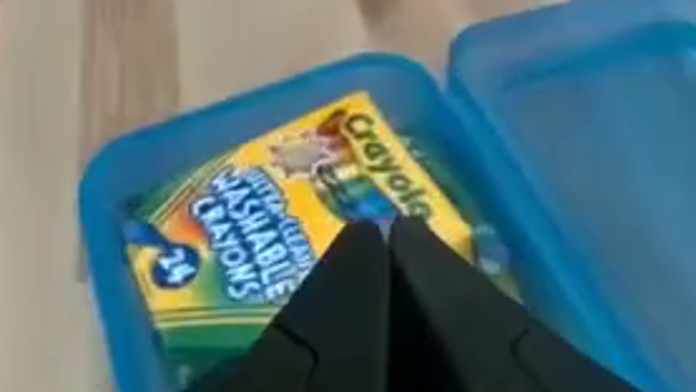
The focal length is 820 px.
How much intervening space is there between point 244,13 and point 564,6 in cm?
15.1

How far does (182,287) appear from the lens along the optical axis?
257mm

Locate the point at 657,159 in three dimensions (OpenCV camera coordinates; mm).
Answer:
(122, -15, 333)

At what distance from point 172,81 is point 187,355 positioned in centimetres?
15.9

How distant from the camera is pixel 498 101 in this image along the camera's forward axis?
0.352 meters

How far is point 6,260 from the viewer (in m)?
0.320

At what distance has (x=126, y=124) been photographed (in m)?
0.354

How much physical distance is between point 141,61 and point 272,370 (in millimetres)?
331

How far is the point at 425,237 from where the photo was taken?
3.94 inches

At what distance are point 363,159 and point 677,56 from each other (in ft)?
0.549

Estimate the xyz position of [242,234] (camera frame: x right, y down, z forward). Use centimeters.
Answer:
(-3.5, 1.2, 26.6)

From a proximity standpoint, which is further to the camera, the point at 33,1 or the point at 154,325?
the point at 33,1

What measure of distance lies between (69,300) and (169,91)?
106 millimetres

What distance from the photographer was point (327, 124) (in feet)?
0.956

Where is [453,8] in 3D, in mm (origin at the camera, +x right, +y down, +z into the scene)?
(50, -89, 385)

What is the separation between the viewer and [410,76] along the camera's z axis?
1.097 ft

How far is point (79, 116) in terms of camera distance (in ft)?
1.173

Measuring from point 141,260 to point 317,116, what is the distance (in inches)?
3.17

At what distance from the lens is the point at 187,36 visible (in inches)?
15.04
